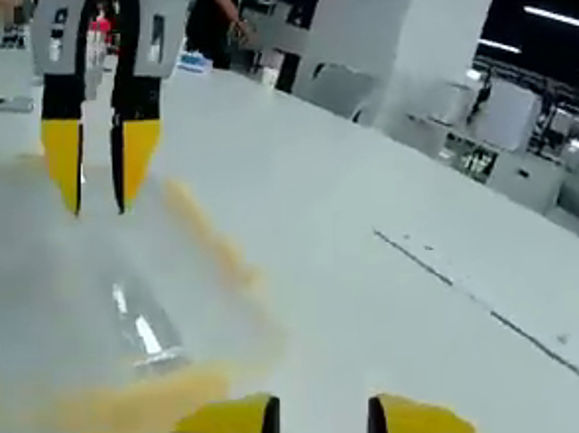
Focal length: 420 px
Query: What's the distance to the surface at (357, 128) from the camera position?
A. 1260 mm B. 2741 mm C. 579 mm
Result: A
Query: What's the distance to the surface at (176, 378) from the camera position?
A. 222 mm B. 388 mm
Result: A
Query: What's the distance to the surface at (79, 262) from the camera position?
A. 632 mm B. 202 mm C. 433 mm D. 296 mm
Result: D
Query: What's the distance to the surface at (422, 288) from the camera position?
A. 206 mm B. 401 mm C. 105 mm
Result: B
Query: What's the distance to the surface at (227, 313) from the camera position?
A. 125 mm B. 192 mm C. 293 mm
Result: C
